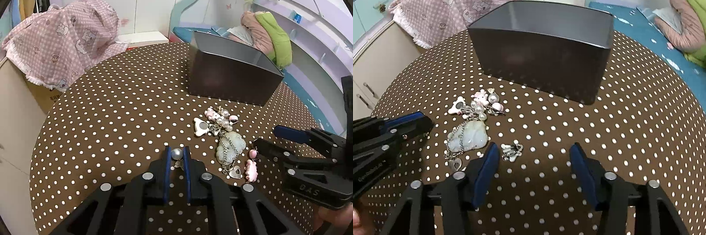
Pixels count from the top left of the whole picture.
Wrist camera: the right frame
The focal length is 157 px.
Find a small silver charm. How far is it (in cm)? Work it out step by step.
Location: (512, 151)
Edges: (502, 152), (522, 150)
Size in the image = √((522 - 502)² + (152 - 150)²) = 20 px
Physical size ≈ 1.7 cm
Depth = focal length · physical size / size in the image = 157 · 1.7 / 20 = 13.3 cm
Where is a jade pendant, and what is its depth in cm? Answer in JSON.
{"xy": [471, 138], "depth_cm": 12.9}
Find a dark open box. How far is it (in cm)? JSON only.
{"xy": [544, 50], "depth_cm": 12.4}
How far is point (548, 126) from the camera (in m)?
0.141
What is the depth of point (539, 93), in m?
0.165
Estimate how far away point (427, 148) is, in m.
0.133
